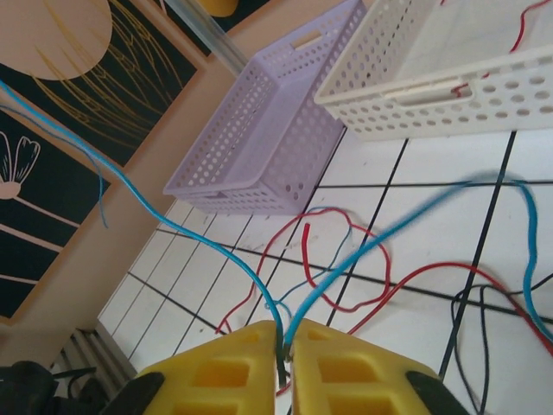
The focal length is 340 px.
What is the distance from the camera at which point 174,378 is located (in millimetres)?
63

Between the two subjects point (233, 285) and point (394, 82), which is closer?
point (394, 82)

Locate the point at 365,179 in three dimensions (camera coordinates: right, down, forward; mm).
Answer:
(97, -34, 369)

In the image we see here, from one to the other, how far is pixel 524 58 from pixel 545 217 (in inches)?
4.12

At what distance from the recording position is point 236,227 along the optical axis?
1.613 ft

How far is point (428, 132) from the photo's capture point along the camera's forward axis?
33.4 cm

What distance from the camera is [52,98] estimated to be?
0.652 m

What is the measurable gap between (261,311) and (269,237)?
100mm

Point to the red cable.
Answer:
[303,240]

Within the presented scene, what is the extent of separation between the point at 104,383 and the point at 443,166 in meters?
0.520

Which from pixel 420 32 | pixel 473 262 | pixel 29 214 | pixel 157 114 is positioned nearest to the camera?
pixel 473 262

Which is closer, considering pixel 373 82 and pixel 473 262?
pixel 473 262

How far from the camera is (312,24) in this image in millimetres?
540

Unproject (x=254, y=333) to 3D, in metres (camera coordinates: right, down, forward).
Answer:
(-0.005, 0.029, 0.081)

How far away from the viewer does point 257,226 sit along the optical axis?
458 millimetres

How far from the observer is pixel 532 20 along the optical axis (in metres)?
0.335

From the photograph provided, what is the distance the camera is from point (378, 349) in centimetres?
7.2

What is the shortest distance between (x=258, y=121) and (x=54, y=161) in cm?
40.5
